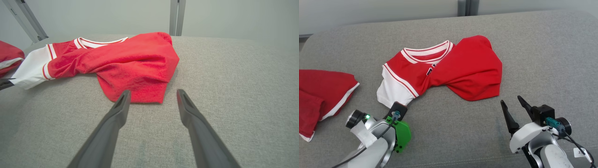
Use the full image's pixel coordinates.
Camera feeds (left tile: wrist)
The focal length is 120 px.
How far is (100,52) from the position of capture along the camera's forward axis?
258 mm

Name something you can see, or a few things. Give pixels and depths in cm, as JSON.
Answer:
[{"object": "garment", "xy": [135, 60], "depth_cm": 22.1}]

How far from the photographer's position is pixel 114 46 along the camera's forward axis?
0.877 ft

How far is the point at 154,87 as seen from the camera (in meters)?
0.200

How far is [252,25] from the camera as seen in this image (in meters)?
0.579

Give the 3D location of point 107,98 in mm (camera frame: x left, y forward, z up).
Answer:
(83, 224, -29)

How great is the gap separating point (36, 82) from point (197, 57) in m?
0.380

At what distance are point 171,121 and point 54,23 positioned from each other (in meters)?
1.076

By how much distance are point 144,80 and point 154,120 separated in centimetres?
6.8

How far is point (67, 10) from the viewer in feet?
2.361

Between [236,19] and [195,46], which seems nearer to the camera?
[195,46]

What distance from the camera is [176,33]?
702 mm

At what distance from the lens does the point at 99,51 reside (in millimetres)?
262

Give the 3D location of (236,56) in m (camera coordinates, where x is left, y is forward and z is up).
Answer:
(-0.230, 0.297, 0.072)

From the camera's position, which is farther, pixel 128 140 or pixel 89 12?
pixel 89 12

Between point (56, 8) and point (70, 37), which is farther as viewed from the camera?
point (56, 8)

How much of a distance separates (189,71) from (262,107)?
145 millimetres

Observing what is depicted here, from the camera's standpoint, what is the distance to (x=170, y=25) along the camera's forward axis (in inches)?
26.50
